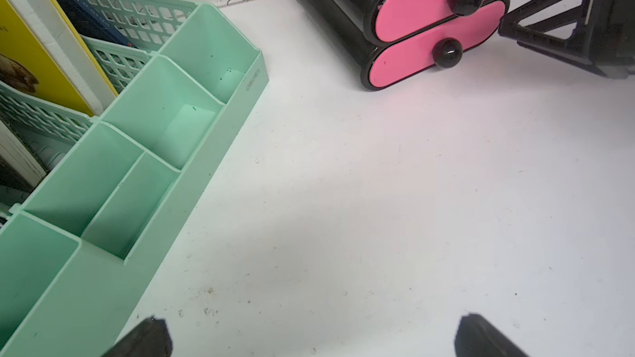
<question>Could you work out how far sideways the hand must move to line up with the green organizer at column 35, row 309? No need to be exact.</question>
<answer>16 cm to the left</answer>
<question>What is the projected distance from the fingertips to the green organizer at column 35, row 309 along the approach direction? No need to be exact.</question>
<answer>6 cm</answer>
